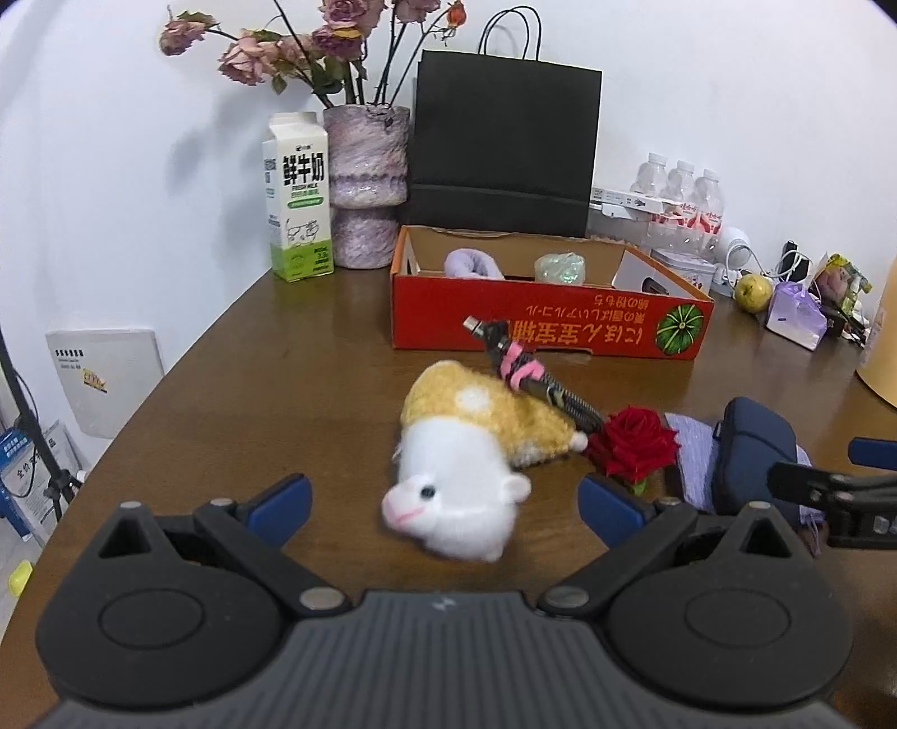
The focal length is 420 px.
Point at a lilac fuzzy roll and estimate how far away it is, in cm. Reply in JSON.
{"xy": [465, 262], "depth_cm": 41.1}
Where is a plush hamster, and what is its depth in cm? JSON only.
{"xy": [456, 497], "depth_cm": 17.8}
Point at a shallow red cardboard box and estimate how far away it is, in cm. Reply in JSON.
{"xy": [611, 314], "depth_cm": 36.5}
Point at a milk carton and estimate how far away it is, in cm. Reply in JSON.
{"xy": [297, 180], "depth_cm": 47.4}
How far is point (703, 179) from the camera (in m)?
0.598
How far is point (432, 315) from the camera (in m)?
0.359
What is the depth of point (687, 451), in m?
0.242
